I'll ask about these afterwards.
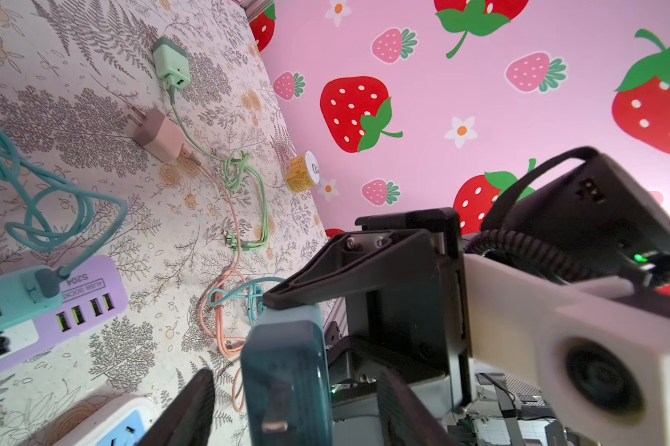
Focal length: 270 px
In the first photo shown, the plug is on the left.
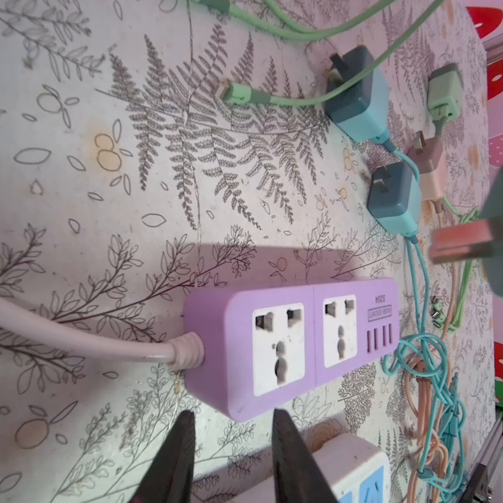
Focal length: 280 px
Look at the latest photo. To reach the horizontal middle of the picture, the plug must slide left.
